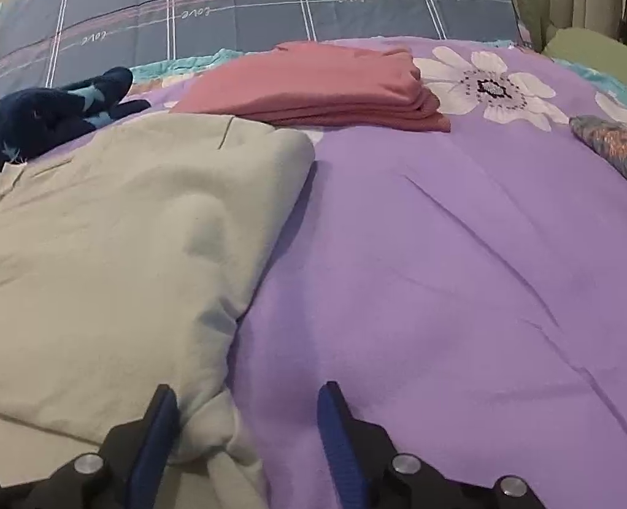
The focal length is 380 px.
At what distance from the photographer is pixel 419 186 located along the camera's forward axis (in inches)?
7.12

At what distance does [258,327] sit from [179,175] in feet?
0.35

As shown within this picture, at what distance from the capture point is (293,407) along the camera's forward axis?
0.339ft

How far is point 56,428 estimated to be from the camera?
0.09m

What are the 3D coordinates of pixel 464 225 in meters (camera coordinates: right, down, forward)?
(0.066, -0.014, 0.155)

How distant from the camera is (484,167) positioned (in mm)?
196

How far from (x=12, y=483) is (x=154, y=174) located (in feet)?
0.56

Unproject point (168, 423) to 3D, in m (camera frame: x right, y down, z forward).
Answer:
(-0.038, 0.045, 0.087)

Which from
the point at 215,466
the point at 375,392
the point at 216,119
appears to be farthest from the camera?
the point at 216,119

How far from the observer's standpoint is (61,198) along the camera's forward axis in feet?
0.67

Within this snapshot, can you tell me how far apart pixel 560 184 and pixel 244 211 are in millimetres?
181

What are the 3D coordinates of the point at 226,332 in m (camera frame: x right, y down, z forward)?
(-0.028, 0.025, 0.117)

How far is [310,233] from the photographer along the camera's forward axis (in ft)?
0.52

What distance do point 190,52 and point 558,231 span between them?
80.4cm

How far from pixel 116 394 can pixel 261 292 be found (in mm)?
62

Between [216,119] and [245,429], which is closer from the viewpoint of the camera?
[245,429]

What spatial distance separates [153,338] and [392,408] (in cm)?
8.1

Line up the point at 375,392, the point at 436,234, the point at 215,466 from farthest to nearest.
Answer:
1. the point at 436,234
2. the point at 375,392
3. the point at 215,466

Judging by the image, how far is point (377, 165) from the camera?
198 mm

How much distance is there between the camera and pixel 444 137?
0.23 metres

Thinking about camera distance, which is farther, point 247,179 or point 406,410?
point 247,179

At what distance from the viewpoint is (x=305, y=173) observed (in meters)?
0.18

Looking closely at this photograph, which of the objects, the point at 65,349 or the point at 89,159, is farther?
the point at 89,159
